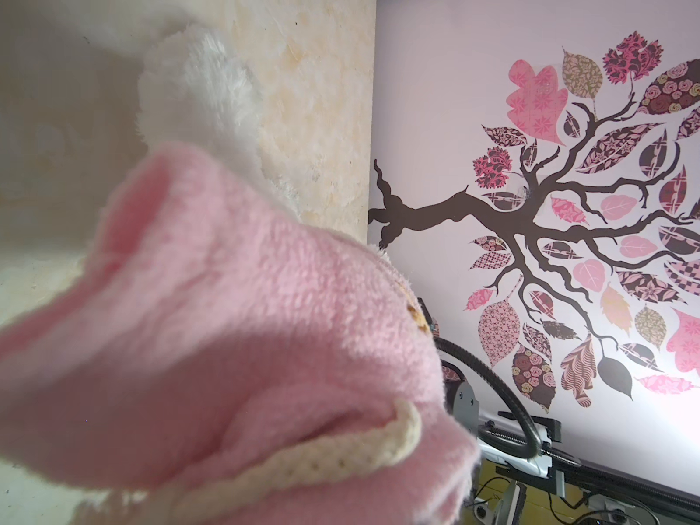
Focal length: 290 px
I'd like the distance from the camera to the spot at pixel <580, 377>. [cm]

66.3 cm

what is distance of the spot at pixel <395, 167> to the camera
[cm]

73.5 cm

Which is further off, the spot at pixel <696, 298> or the spot at pixel <644, 474>?

the spot at pixel <644, 474>

What's the depth of the spot at pixel <523, 210> in this frame? [cm]

64.4 cm

